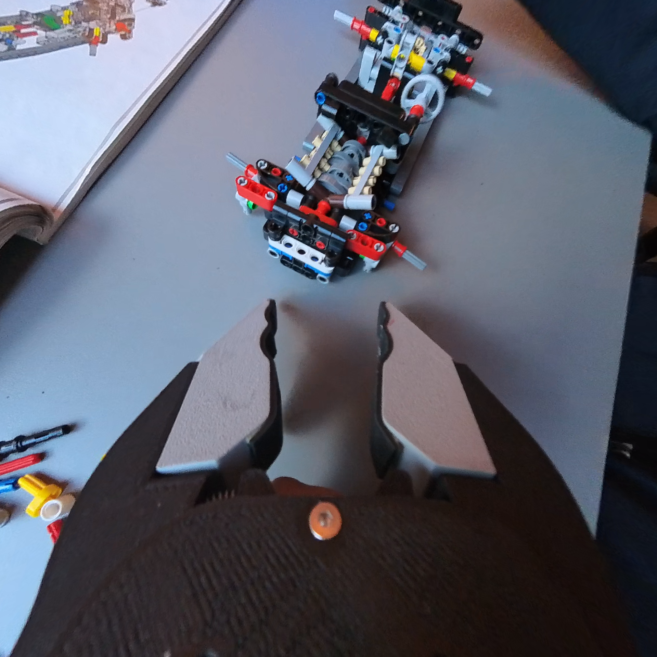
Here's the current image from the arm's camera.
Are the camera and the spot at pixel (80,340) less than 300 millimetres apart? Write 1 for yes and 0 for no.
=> 1
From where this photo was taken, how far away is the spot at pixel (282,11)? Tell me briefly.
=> Depth: 227 millimetres.
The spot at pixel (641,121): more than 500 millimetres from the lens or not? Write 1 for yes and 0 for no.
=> 0
